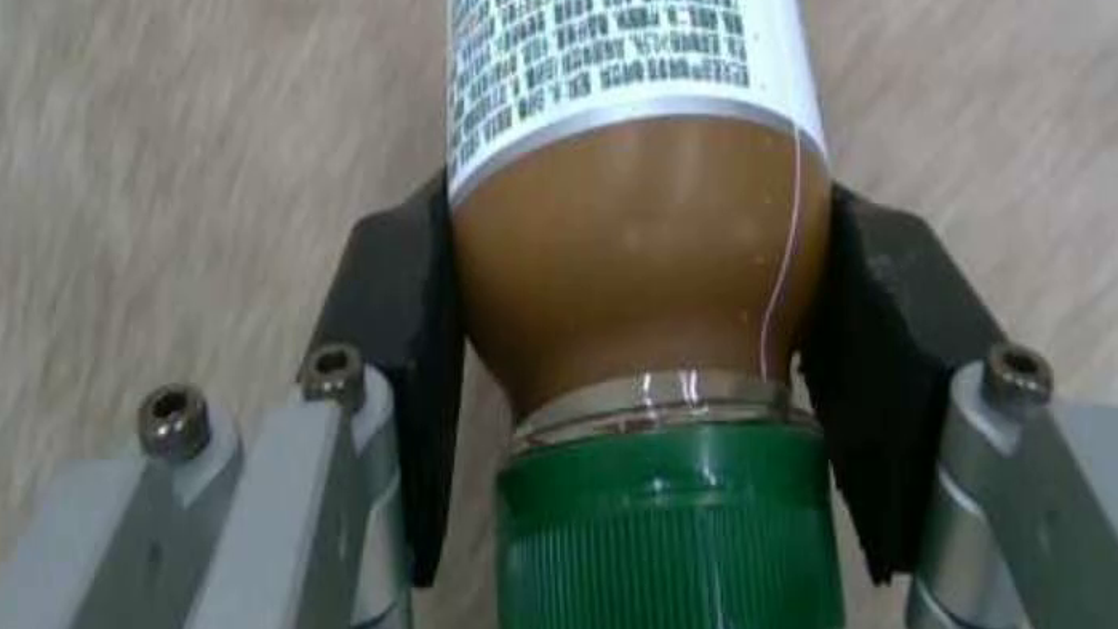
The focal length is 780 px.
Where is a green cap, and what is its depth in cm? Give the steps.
Position in the image: (669, 546)
Edge pixels: (497, 554), (832, 527)
Size in the image = √((832 − 497)² + (554 − 527)²) = 336 px
Real size ≈ 4.1 cm
Depth = focal length × real size / size in the image = 780 × 4.1 / 336 = 9.5 cm
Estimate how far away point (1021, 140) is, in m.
0.152
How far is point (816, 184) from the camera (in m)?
0.108
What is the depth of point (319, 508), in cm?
6.9
